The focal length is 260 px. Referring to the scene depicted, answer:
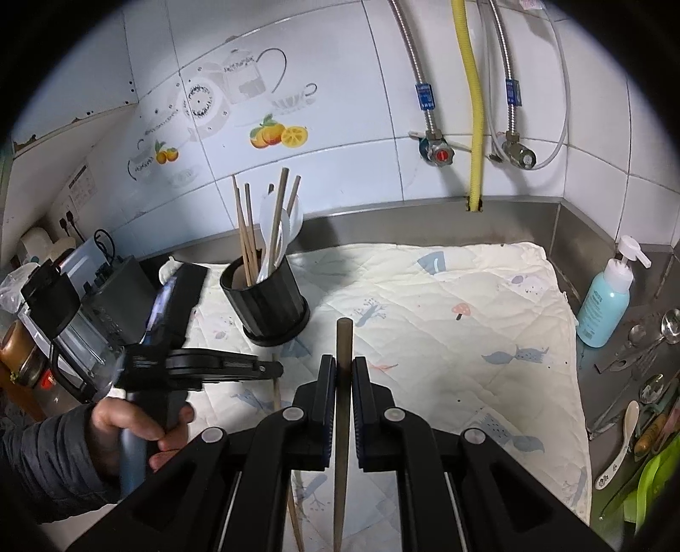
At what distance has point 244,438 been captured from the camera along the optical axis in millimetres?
70

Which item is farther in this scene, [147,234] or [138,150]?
[147,234]

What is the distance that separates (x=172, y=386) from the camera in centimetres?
15.1

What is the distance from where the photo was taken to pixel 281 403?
296mm

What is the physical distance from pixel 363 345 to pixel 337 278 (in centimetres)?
15.4

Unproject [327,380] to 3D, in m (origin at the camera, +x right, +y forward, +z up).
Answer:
(-0.005, 0.099, -0.034)

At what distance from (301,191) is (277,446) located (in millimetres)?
423

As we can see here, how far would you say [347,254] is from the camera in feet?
1.474

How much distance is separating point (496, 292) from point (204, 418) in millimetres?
458

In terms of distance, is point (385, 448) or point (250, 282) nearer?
point (385, 448)

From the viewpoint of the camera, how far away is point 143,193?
439 millimetres

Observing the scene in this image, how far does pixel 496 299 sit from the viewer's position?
1.101ft

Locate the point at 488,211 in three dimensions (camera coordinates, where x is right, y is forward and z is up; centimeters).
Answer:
(24.8, 37.2, 13.8)

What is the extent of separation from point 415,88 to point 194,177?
421 millimetres

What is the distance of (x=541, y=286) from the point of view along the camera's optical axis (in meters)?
0.315

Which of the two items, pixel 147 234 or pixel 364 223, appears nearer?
pixel 364 223

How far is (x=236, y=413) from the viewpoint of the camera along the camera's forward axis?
0.968 ft

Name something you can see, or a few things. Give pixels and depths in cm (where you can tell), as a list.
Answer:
- blue soap bottle [604,306]
- white spoon [267,221]
- table [467,368]: 27.6 cm
- black ribbed utensil holder [272,310]: 34.5 cm
- cream quilted cloth [446,306]: 35.6 cm
